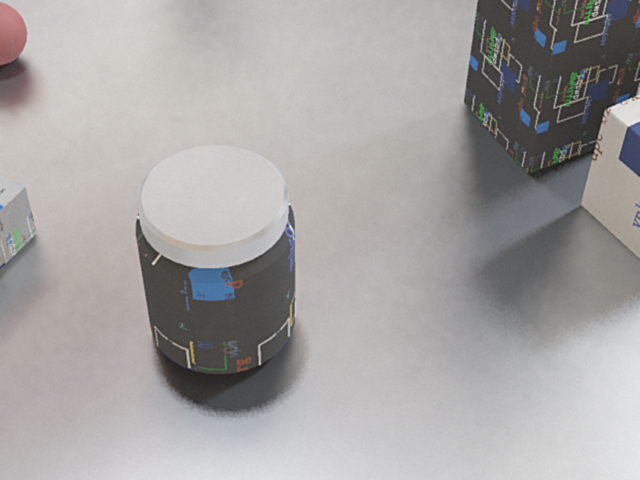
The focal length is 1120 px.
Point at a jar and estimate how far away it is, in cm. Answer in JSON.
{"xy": [217, 258], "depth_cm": 49.5}
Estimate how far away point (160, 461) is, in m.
0.525
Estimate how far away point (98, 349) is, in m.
0.569
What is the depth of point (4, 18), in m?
0.700
